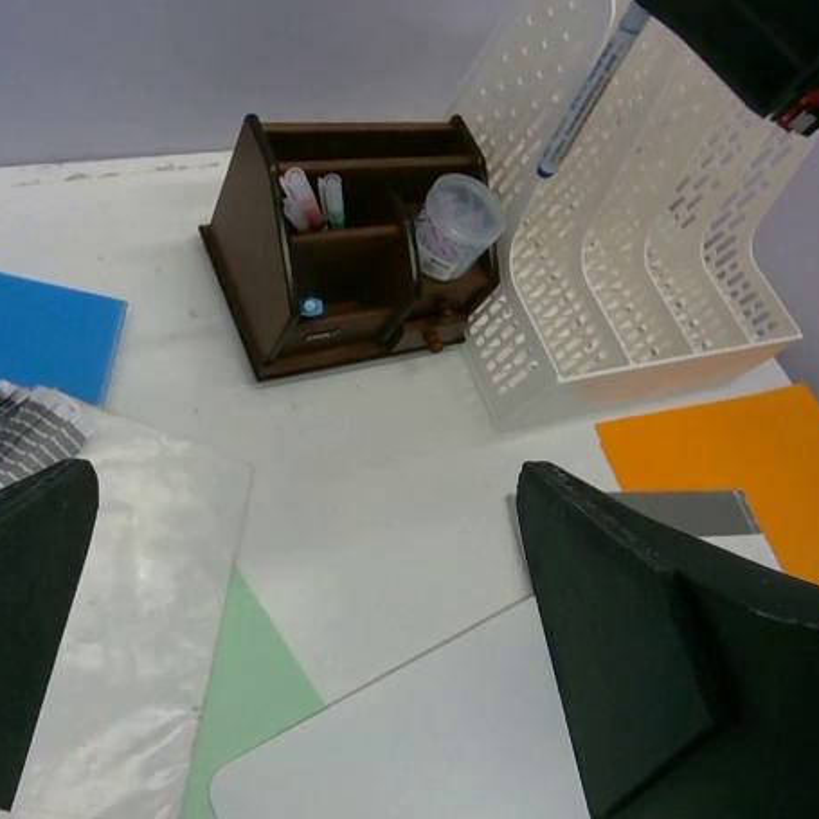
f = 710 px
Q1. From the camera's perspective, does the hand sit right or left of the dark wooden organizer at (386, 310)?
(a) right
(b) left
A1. (b) left

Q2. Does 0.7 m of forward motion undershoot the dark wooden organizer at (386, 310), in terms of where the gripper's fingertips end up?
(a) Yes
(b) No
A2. (b) No

